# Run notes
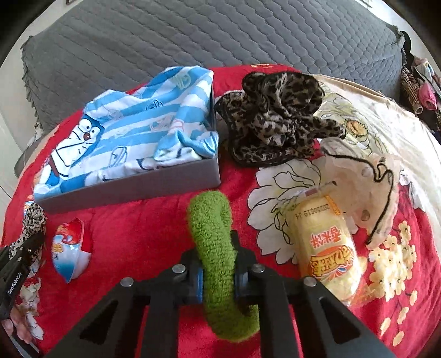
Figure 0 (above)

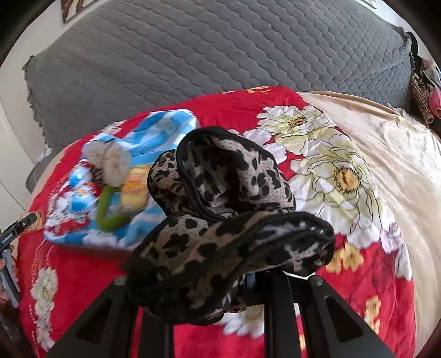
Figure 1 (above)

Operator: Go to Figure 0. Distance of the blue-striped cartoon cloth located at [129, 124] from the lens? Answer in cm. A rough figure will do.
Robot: 26 centimeters.
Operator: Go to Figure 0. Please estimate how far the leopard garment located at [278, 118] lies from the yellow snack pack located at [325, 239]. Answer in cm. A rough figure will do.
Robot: 9 centimeters.
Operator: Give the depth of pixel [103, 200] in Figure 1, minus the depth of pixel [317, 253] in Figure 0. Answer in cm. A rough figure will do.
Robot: 13 centimeters.
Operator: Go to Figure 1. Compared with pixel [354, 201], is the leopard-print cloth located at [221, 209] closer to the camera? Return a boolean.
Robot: True
